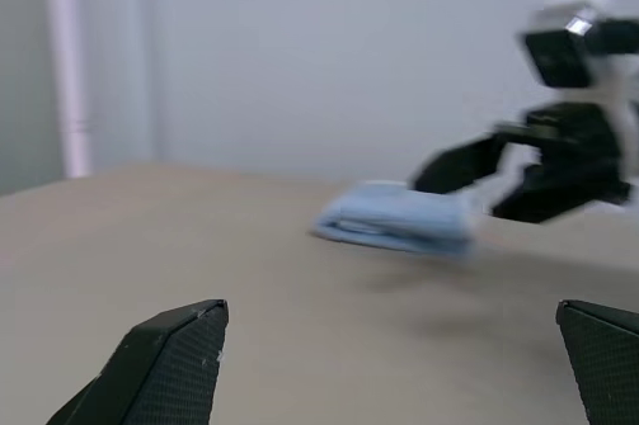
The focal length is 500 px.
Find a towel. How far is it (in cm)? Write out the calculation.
Location: (381, 213)
Endpoints: (327, 205), (472, 227)
Apparent size = √((472 - 327)² + (227 - 205)²) = 147 px
True size ≈ 13.7 cm
Depth = focal length · true size / apparent size = 500 · 13.7 / 147 = 46.6 cm
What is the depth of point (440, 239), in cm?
44.5
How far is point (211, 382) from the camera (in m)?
0.094
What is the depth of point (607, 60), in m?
0.278
